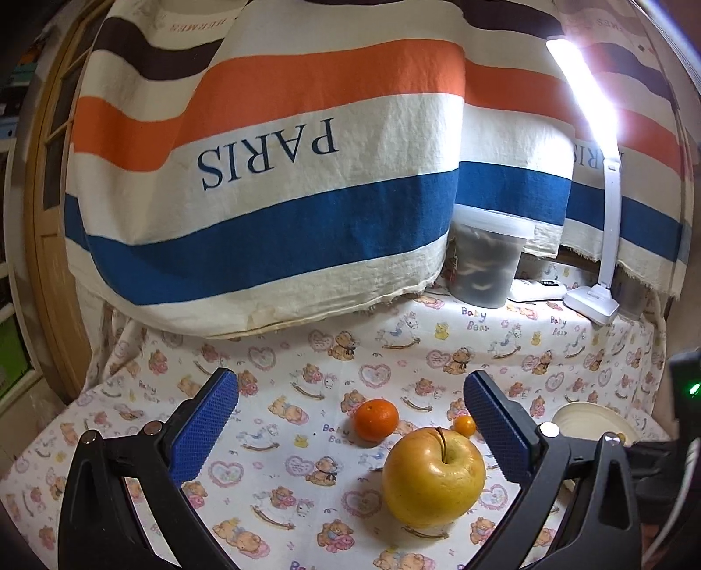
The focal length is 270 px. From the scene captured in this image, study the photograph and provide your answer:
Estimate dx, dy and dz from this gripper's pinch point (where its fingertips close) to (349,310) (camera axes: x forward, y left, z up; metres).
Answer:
(0.111, -0.001, 0.019)

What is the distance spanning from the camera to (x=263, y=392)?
301 mm

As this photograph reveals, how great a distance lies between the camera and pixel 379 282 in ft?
0.772

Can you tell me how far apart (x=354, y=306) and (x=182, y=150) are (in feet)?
0.671

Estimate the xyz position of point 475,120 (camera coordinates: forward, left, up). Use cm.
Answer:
(25.9, -15.7, 21.4)

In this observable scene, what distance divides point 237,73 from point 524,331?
0.392 m

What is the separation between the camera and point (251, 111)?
17.7 centimetres

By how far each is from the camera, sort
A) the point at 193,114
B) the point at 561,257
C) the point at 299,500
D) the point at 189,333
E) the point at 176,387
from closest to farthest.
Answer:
the point at 193,114, the point at 299,500, the point at 189,333, the point at 176,387, the point at 561,257

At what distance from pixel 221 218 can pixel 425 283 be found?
200 millimetres

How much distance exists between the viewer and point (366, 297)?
239 millimetres

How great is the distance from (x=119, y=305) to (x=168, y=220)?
12.0 cm

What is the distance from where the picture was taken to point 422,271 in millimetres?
249

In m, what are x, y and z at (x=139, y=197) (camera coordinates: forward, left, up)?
(0.193, 0.206, 0.093)

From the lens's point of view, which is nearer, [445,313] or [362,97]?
[362,97]

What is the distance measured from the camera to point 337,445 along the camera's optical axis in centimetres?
25.6

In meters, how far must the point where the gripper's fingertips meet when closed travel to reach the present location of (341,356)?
0.168

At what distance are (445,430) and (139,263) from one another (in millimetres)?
313

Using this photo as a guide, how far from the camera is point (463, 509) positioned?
0.140 meters

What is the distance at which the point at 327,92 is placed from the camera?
186mm

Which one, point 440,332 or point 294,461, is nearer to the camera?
point 294,461

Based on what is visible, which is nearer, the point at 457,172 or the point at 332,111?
the point at 332,111

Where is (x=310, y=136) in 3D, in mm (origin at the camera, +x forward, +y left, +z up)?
(199, 32, 132)

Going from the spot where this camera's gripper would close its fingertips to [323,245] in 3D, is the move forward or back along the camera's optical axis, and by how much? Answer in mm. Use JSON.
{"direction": "forward", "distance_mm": 93}

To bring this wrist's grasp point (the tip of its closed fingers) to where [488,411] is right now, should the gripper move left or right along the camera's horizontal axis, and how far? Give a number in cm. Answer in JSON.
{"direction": "right", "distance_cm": 5.3}

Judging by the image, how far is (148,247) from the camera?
0.649ft

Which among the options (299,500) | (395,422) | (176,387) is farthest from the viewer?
(176,387)

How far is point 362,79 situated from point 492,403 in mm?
251
